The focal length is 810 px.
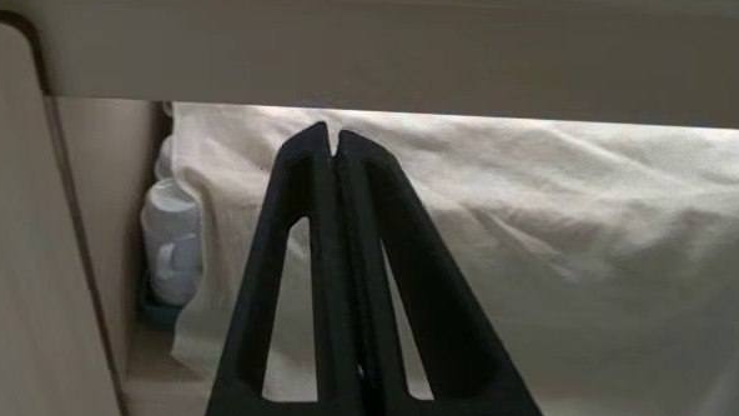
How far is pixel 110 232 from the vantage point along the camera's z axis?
754 millimetres

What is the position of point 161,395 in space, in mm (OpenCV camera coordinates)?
(-226, 203, 868)

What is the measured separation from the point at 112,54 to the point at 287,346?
0.394 meters

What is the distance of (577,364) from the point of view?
0.883 meters

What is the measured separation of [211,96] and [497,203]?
14.66 inches

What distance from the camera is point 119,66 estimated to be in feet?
1.804

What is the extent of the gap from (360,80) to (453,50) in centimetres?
6.5

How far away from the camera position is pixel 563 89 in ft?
1.854

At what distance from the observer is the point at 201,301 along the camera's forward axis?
85.2 centimetres

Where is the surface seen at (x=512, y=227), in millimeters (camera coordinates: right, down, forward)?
(139, 19, 843)

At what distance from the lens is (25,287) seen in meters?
0.702

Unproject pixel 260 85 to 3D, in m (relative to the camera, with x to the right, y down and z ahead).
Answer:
(-0.077, -0.085, 0.561)

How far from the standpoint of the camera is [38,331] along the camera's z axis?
2.452 feet

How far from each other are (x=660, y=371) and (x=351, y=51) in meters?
0.531

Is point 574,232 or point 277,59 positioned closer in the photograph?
point 277,59

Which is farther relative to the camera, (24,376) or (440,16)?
(24,376)

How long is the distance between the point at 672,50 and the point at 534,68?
0.084 m

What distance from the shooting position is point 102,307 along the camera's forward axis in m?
0.752

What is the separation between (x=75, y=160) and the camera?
635 mm

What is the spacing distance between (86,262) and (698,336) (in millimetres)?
604

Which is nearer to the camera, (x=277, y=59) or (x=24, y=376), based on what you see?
(x=277, y=59)
